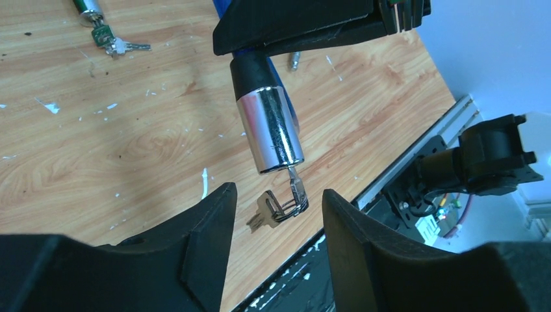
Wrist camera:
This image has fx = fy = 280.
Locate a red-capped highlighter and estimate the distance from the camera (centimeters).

There isn't a red-capped highlighter in this view.

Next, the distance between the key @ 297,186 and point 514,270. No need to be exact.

roughly 10 cm

